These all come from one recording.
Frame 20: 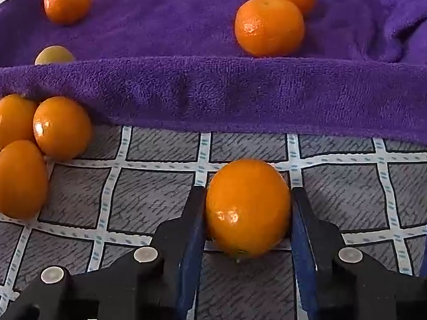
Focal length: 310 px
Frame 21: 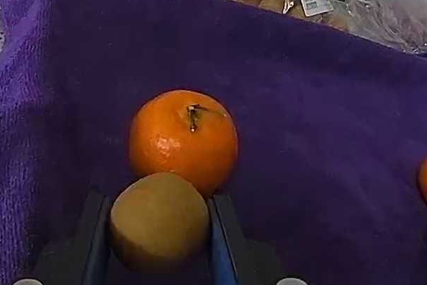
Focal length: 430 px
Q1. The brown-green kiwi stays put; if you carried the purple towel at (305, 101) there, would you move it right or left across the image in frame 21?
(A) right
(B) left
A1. (B) left

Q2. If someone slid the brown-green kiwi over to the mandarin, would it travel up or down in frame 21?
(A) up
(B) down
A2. (A) up

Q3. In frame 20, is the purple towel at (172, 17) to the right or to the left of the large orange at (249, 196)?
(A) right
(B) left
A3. (B) left

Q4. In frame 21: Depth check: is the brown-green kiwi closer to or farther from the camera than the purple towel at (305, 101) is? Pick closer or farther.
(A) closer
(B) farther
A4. (A) closer

